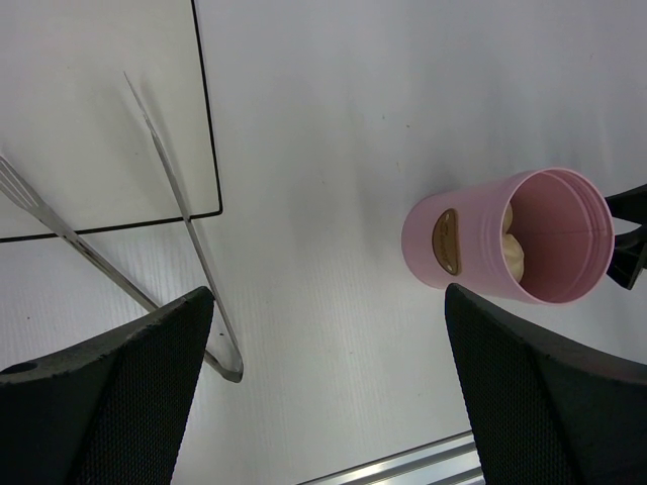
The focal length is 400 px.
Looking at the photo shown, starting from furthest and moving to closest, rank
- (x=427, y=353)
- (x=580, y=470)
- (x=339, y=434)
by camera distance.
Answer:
(x=427, y=353)
(x=339, y=434)
(x=580, y=470)

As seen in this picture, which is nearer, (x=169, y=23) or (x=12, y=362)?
(x=12, y=362)

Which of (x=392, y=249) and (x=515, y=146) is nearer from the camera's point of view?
(x=392, y=249)

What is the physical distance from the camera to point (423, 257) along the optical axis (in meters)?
0.381

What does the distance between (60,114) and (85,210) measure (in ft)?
0.276

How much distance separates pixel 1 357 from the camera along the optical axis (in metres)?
0.322

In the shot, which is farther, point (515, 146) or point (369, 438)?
point (515, 146)

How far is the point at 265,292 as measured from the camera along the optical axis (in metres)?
0.382

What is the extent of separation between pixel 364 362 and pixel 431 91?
0.303 metres

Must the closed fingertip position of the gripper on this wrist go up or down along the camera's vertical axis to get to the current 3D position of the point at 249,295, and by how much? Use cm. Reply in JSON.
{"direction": "down", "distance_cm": 3.0}

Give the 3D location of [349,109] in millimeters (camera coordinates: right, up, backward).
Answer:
(21, 140, -410)

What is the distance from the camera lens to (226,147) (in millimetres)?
375

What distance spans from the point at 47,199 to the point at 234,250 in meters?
0.160

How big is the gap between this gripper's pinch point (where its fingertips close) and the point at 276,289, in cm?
24.2

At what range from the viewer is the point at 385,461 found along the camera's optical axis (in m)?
0.413

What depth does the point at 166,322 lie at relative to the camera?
0.355 ft

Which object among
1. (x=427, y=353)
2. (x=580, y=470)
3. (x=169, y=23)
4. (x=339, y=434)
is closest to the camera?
(x=580, y=470)

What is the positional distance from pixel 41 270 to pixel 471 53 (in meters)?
0.490

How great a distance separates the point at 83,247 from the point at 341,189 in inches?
9.50

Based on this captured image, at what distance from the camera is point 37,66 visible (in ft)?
1.080

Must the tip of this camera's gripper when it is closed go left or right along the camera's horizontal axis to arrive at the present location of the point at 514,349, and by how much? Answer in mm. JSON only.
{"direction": "right", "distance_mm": 45}

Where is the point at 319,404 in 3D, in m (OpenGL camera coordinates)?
(-0.009, -0.161, -0.395)

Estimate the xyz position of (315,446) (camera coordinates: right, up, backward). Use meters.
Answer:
(-0.013, -0.201, -0.392)

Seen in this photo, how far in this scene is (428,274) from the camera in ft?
1.288

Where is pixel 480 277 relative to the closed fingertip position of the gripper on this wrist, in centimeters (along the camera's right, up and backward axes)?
(12.0, -0.7, -16.0)

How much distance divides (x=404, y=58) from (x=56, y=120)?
34.4 centimetres

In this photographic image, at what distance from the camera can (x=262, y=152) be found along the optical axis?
1.260 ft
